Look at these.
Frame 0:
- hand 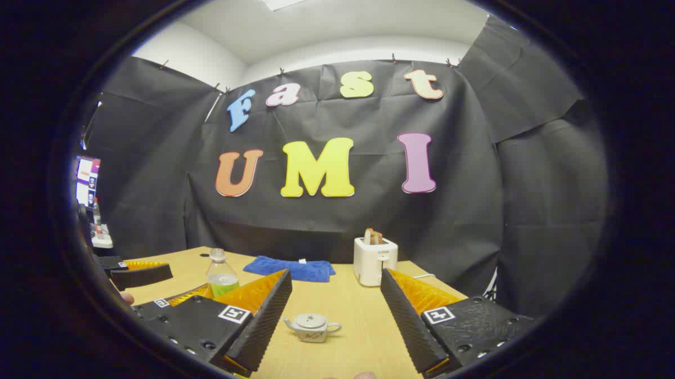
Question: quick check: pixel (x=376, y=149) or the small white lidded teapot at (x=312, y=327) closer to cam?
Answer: The small white lidded teapot at (x=312, y=327)

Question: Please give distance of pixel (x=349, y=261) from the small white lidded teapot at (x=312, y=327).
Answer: Approx. 22.1 inches

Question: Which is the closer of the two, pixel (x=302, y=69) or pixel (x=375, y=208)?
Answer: Pixel (x=375, y=208)

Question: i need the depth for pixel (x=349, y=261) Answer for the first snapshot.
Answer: Approx. 29.6 inches

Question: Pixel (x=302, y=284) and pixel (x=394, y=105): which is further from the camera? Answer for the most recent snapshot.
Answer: Pixel (x=394, y=105)

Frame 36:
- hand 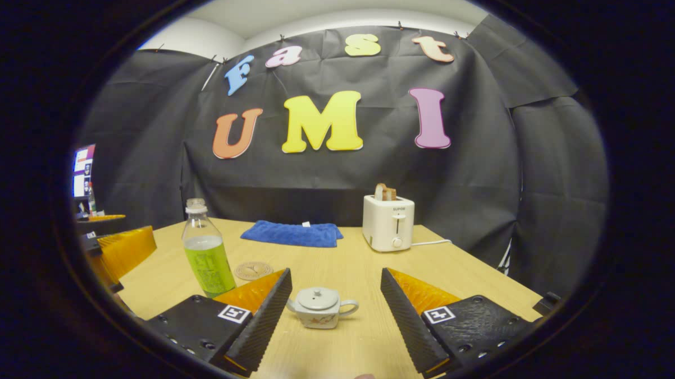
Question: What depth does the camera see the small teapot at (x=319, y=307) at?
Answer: Approx. 6.6 inches

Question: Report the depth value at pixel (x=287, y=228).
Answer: Approx. 25.1 inches

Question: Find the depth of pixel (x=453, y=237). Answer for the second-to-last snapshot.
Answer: Approx. 25.6 inches

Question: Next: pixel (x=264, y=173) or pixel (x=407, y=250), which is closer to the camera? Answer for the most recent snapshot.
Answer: Pixel (x=407, y=250)

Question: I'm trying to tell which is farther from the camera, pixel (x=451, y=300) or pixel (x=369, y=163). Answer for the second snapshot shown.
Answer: Pixel (x=369, y=163)

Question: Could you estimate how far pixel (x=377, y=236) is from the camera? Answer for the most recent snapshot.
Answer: Approx. 18.7 inches

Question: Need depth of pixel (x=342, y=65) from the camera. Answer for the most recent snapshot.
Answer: Approx. 27.9 inches

